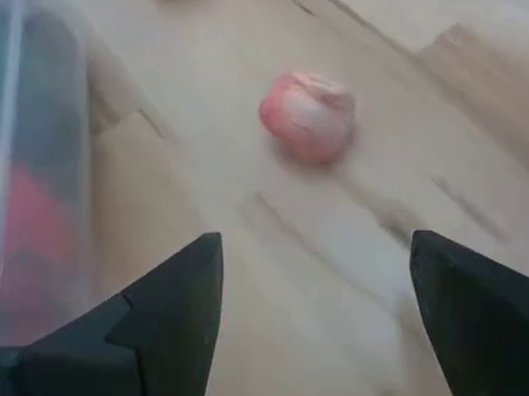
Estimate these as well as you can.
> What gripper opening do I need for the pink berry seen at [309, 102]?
Approximately 3.2 centimetres
